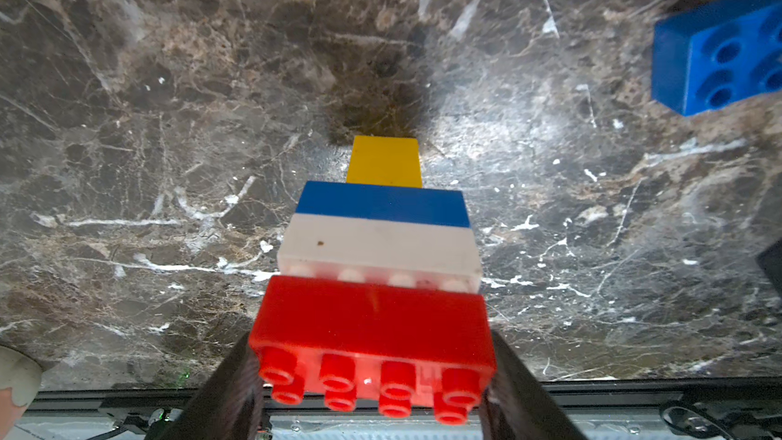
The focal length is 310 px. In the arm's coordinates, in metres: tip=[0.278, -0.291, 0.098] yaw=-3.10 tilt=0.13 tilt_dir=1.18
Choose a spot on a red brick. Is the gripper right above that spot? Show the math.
Red brick: at (371, 325)
Spot straight below the gripper: (369, 351)
Error right in the image ≈ 0.001 m
Error up in the image ≈ 0.018 m
Image right, in the arm's axes = (cos(yaw), sin(yaw)) = (cos(-3.10), sin(-3.10)) = (-0.999, -0.042)
Image up, in the arm's axes = (-sin(yaw), cos(yaw)) = (0.042, -0.999)
Move = error right · image right + error up · image up = 0.001 · (-0.999, -0.042) + 0.018 · (0.042, -0.999) = (0.000, -0.018) m
Goal = tip + move = (0.278, -0.291) + (0.000, -0.018) = (0.278, -0.309) m
Distance to move = √(0.000² + (-0.018)²) = 0.018 m
Lined up (within 0.02 m)? 0.018 < 0.02, so yes
